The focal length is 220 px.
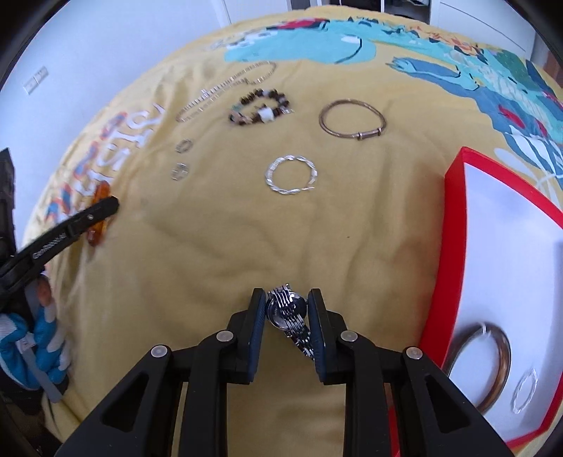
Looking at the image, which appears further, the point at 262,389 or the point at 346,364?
the point at 262,389

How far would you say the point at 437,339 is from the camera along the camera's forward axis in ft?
0.279

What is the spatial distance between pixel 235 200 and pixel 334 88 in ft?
0.619

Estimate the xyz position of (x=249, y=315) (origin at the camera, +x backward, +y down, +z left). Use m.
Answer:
(-0.089, 0.033, 0.016)

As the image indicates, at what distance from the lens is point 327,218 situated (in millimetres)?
147

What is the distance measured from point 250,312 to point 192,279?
0.072 meters

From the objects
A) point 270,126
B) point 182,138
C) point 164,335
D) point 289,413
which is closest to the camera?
point 289,413

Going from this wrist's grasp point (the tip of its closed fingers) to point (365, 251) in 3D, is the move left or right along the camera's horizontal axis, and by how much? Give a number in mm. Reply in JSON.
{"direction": "right", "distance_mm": 50}

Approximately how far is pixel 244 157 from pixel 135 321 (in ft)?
0.557

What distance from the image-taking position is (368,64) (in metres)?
0.233

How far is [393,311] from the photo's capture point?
114 mm

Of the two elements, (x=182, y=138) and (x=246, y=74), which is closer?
(x=182, y=138)

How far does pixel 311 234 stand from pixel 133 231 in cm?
16.5

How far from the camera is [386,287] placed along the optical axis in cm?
12.1

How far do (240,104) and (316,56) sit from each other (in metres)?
0.175

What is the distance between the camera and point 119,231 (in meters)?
0.173

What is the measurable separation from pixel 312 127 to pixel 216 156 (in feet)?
0.319

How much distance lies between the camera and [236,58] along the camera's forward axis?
306 mm

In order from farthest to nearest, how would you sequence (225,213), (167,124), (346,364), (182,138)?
(167,124) → (182,138) → (225,213) → (346,364)

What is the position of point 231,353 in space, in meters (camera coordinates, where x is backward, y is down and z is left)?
(-0.069, 0.041, 0.020)

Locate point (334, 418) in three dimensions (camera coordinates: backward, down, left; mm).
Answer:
(-93, 105, -28)

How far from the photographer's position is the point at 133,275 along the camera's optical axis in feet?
0.491

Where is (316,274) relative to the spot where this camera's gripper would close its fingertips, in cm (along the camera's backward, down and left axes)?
(-0.3, -1.5, -1.7)

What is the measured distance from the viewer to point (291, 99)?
0.695ft

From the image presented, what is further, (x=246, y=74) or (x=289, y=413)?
(x=246, y=74)

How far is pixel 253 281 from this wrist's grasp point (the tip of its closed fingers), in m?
0.026

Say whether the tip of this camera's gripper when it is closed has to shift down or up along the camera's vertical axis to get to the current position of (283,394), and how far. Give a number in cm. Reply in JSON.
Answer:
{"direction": "down", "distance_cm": 5.5}
